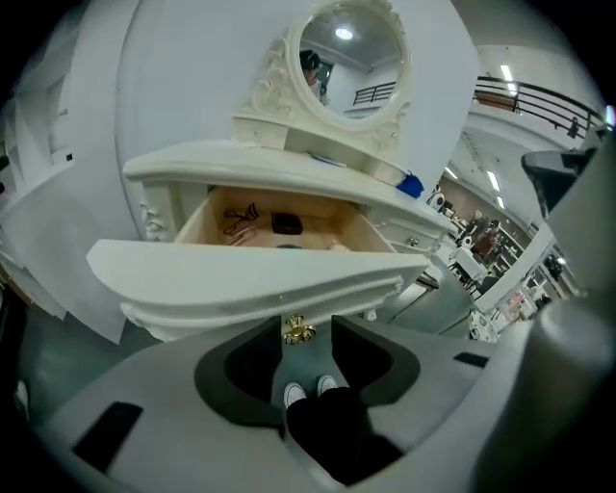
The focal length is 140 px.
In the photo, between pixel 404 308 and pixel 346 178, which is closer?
pixel 346 178

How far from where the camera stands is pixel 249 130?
1.144 feet

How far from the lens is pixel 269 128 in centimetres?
36.1

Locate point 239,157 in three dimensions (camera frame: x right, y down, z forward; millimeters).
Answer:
(-123, -162, 226)

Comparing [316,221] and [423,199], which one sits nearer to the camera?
[316,221]

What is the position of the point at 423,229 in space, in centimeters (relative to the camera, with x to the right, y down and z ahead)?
(36.6, -5.3, 38.4)

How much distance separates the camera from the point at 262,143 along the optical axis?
38.7cm

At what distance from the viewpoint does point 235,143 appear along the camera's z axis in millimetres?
338

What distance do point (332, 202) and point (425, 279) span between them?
77.4 cm

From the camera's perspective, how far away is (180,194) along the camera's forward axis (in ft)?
0.660

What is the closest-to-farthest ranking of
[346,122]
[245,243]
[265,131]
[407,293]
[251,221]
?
1. [245,243]
2. [251,221]
3. [265,131]
4. [346,122]
5. [407,293]

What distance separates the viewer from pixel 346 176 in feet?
1.087

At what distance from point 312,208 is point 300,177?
0.152 meters

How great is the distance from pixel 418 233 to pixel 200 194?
0.563 metres

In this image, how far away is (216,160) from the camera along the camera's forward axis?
0.607ft

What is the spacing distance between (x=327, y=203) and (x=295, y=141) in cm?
32.4

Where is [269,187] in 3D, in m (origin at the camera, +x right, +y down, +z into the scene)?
(-0.057, -0.089, 0.206)

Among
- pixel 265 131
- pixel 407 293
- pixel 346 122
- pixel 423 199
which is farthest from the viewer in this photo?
pixel 407 293

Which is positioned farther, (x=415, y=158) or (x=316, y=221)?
(x=415, y=158)

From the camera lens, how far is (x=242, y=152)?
10.47 inches

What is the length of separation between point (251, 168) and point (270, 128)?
30.2 cm

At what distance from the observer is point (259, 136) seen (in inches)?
14.47

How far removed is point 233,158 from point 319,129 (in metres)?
0.435
